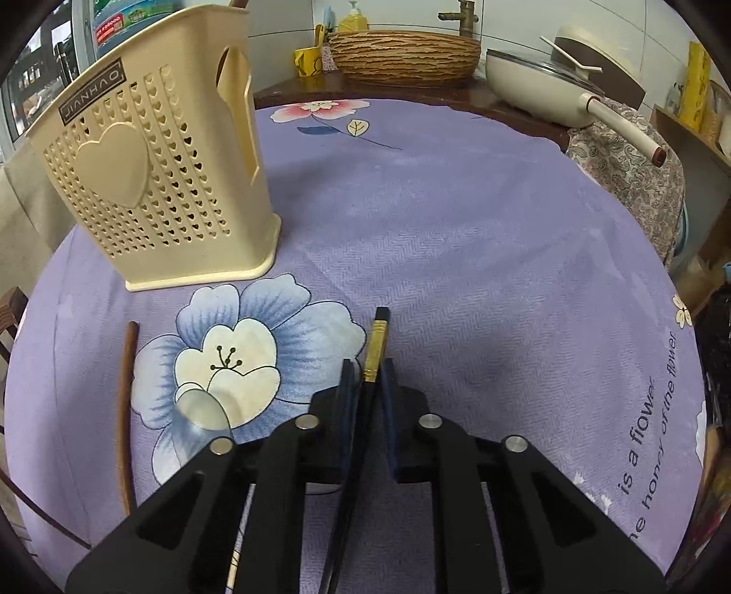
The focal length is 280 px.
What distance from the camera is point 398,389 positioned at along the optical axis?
3.87 inches

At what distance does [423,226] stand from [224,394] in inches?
6.17

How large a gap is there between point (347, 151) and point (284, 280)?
0.176 meters

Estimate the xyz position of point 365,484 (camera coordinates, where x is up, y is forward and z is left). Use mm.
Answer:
(-78, 96, 0)

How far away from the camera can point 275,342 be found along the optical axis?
5.42 inches

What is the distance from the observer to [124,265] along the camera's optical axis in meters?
0.145

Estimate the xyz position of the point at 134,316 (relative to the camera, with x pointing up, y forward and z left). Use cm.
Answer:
(-1.5, 14.9, 16.3)

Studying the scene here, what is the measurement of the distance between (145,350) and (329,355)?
0.120 m

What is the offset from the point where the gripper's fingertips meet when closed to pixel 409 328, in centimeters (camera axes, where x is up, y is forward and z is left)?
(2.0, 0.9, -2.1)

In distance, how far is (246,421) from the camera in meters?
0.113

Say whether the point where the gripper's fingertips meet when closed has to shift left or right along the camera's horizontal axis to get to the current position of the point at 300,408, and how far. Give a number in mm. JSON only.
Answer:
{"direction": "left", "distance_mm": 30}

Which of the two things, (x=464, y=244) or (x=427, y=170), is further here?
(x=427, y=170)

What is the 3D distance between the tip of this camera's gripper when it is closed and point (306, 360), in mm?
30

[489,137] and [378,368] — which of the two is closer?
[378,368]

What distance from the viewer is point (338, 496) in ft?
0.306

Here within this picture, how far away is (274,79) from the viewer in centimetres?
64.1

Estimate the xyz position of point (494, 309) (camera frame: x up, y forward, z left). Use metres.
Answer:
(-0.008, 0.139, -0.069)

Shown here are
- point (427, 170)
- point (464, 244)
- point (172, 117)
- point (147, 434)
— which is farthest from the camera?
point (427, 170)

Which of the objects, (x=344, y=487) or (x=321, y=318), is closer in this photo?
(x=344, y=487)

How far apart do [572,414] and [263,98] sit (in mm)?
780

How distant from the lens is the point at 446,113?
356 millimetres

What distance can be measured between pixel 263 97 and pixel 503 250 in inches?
26.99

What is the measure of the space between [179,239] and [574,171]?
0.360 metres

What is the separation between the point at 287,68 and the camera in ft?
2.172

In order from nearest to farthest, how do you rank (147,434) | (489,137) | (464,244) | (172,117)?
(172,117) < (147,434) < (464,244) < (489,137)

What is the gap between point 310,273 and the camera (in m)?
0.164

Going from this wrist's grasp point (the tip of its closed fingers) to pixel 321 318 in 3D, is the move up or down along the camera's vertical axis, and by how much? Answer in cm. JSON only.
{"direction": "up", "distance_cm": 2.4}
